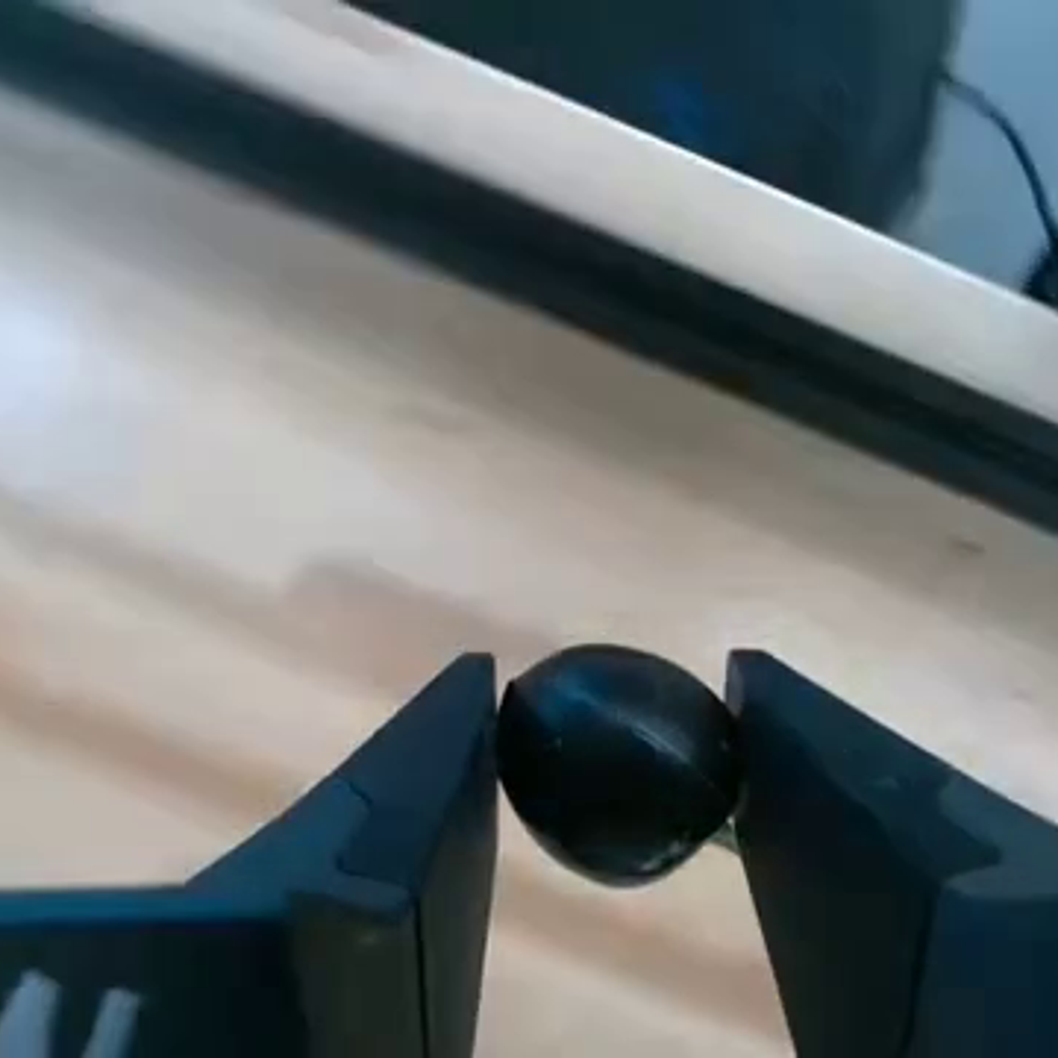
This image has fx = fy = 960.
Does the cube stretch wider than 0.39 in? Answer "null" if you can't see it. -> null
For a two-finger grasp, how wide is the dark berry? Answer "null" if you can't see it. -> roughly 0.9 in
